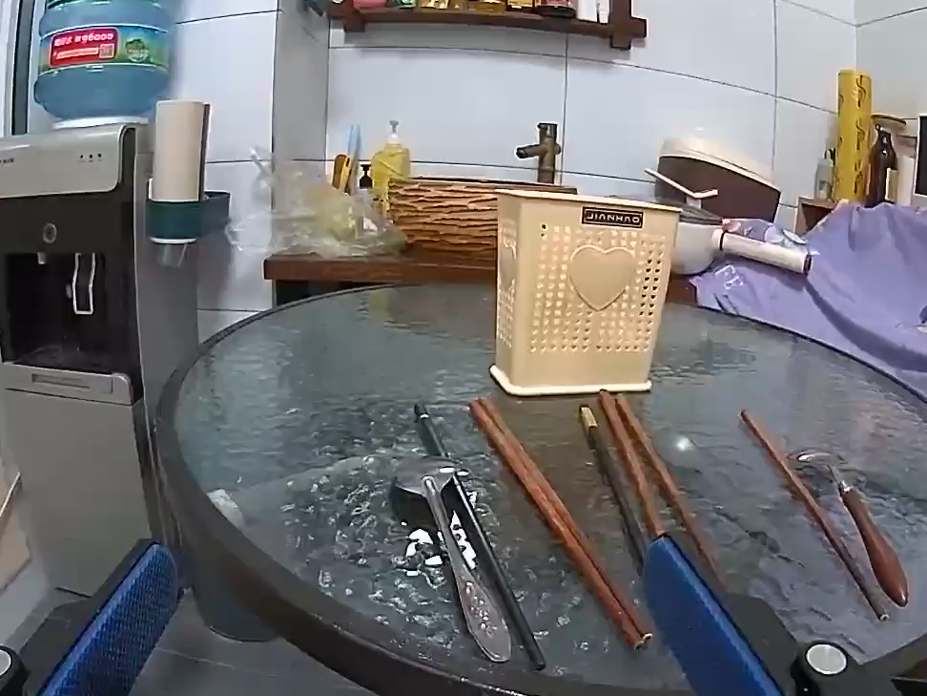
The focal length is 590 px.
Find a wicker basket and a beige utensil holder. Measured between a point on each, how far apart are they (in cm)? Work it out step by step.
Wicker basket: pixel (442, 217), depth ≈ 103.5 cm
Beige utensil holder: pixel (585, 268), depth ≈ 42.4 cm
Gap across the image ≈ 21.4 cm
Depth gap = 103.5 - 42.4 = 61.1 cm
Total distance = √(gap across the image² + depth gap²) = √(21.4² + 61.1²) = 64.7 cm
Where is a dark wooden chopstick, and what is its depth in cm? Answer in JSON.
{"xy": [484, 411], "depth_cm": 41.0}
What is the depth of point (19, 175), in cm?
78.1
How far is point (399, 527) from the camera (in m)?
0.288
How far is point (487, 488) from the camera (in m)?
0.325
